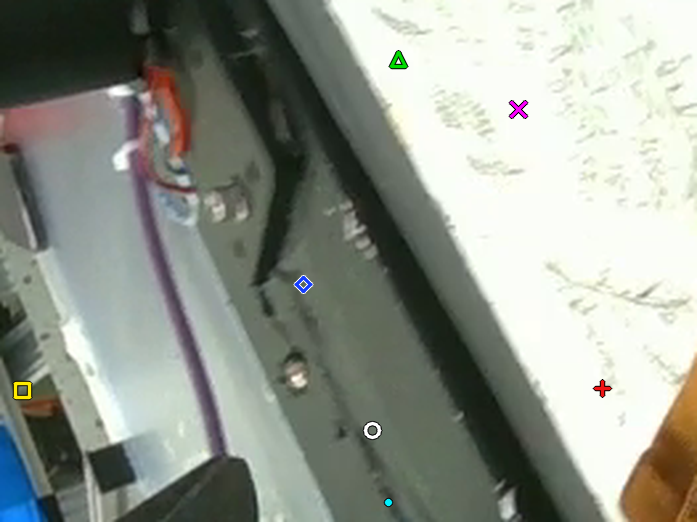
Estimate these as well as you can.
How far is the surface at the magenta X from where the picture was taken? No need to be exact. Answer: ~202 mm.
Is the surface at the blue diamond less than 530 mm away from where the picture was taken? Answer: Yes.
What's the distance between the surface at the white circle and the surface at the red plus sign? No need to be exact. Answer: ~120 mm.
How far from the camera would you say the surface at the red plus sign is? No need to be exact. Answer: ~202 mm.
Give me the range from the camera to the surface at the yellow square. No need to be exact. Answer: ~2250 mm.
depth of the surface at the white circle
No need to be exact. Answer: ~314 mm.
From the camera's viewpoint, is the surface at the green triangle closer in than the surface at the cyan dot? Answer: Yes.
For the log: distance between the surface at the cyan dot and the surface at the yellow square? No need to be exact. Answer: ~2041 mm.
